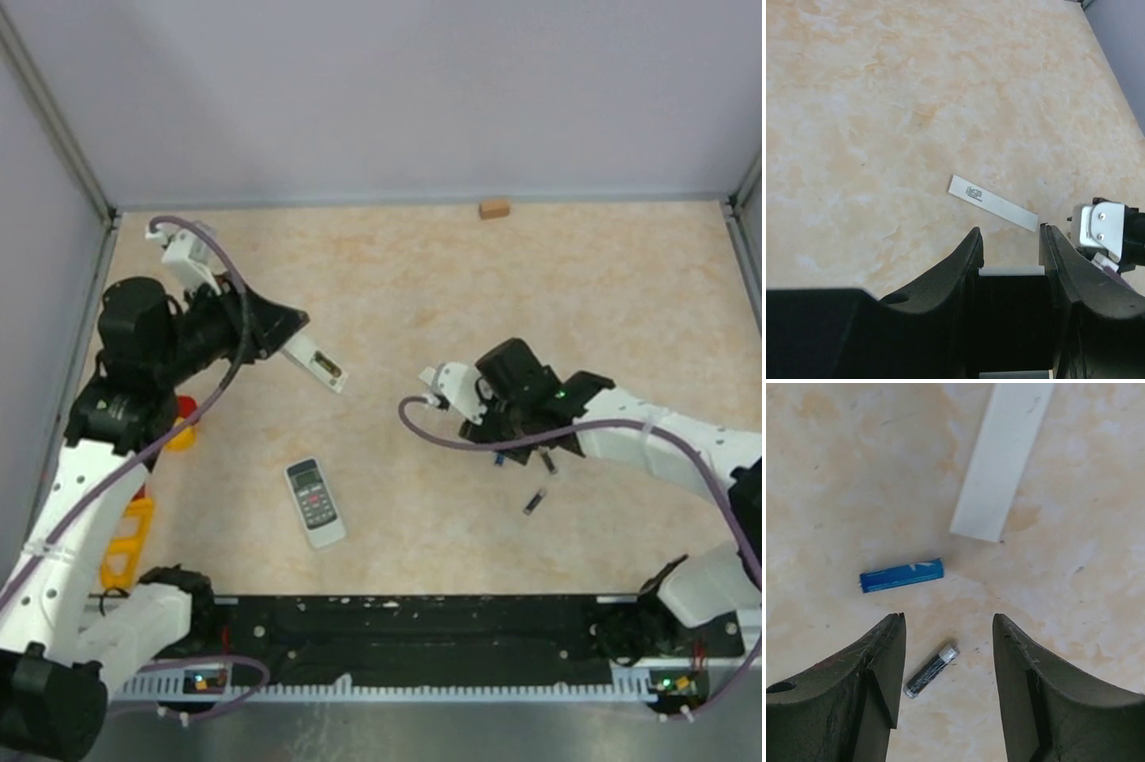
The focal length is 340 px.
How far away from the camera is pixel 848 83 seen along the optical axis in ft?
1.51

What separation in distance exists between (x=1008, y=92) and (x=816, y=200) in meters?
0.35

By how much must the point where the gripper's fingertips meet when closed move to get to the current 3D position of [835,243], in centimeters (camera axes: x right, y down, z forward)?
(-15.1, 3.8, 24.4)

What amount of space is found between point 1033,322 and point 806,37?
47.3 cm

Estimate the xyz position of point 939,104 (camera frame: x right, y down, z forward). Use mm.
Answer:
(-21, -125, 513)

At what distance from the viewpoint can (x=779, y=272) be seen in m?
0.36

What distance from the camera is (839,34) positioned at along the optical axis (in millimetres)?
479

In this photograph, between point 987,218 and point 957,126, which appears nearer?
point 987,218

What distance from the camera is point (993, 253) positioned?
46.9 cm

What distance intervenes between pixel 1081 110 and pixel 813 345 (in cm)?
71.2

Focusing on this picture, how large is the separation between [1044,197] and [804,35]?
1.300 ft

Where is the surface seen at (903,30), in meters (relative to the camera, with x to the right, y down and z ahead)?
(-0.075, -0.238, 0.529)

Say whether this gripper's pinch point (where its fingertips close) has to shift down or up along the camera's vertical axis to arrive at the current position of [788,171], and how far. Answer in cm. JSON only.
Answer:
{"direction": "up", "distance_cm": 3.8}

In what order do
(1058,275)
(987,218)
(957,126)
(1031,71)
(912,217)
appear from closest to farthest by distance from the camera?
(1058,275) → (912,217) → (987,218) → (957,126) → (1031,71)

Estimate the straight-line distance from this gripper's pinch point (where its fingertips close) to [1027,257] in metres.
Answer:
0.36

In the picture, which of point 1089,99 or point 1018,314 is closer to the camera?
point 1018,314

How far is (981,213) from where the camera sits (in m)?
0.48

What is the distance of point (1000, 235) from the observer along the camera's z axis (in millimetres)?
484

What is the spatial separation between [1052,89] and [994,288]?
620 mm

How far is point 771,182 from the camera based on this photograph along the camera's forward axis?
385 millimetres

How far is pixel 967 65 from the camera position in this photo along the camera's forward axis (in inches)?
22.26

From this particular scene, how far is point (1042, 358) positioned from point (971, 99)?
487 millimetres

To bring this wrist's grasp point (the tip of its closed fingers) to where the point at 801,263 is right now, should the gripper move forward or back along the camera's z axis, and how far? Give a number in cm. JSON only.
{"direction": "forward", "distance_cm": 22.5}

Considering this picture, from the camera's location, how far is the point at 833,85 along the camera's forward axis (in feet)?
1.48

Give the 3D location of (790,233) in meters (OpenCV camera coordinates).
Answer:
(-0.163, 0.044, 0.377)

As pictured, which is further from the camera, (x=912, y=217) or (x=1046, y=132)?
(x=1046, y=132)

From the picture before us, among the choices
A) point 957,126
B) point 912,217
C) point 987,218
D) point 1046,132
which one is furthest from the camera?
point 1046,132
